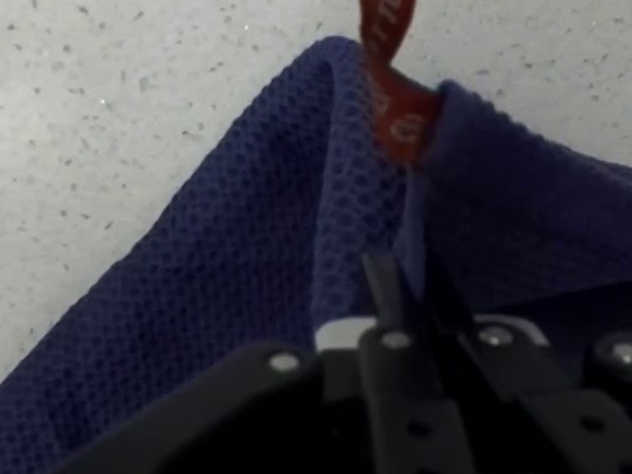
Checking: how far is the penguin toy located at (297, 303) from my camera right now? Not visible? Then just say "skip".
skip
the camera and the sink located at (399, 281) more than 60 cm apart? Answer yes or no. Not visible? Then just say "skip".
skip
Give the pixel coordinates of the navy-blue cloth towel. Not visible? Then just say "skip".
(210, 299)
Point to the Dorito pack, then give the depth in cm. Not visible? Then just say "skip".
skip
